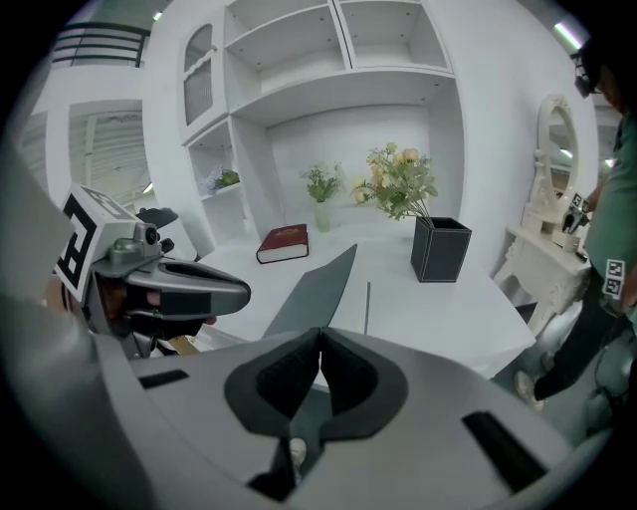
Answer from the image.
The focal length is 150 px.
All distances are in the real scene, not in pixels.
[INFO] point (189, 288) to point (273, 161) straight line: 28.5 in.
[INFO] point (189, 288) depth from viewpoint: 3.6 in.
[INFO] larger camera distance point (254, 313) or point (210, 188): Point (210, 188).
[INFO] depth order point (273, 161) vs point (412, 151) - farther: Point (273, 161).
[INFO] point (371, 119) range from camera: 18.3 in.
